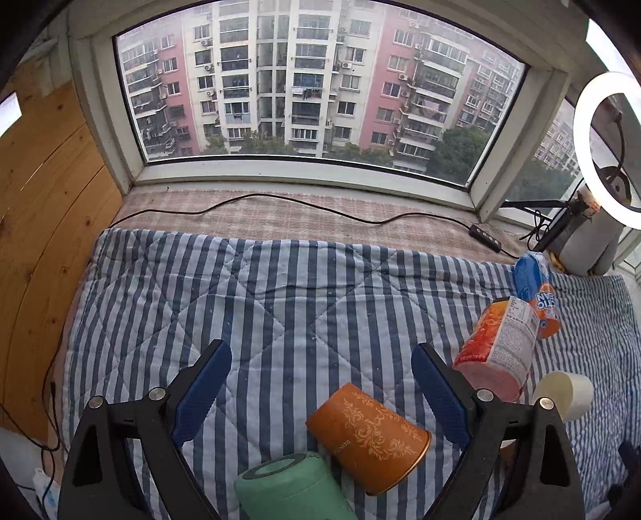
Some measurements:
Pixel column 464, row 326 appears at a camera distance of 25.8 cm.
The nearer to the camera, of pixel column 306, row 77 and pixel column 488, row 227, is pixel column 306, row 77.
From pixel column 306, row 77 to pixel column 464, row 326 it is 38.6 cm.
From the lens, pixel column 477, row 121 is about 28.0 cm away.
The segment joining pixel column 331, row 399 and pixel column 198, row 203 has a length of 33.4 cm.
